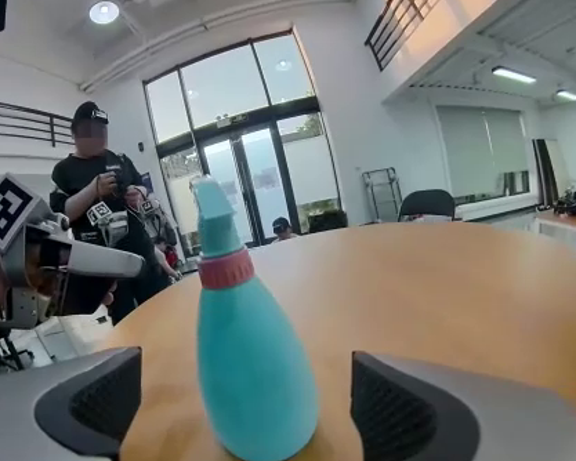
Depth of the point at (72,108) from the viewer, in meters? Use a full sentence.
The distance from the camera to the point at (72,108) is 2.582 m.
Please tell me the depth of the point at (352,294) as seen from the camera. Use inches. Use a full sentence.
From where the picture was taken, the point at (352,294) is about 12.5 in away.
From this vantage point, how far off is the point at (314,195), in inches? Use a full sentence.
Along the camera's viewing axis, the point at (314,195) is 161.1 in out.
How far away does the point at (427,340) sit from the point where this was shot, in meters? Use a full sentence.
The point at (427,340) has a depth from the camera of 0.189 m.
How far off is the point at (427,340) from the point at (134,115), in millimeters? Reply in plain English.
Straight-line distance, the point at (134,115) to the point at (427,340): 5347 mm.
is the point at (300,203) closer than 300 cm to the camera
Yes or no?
no
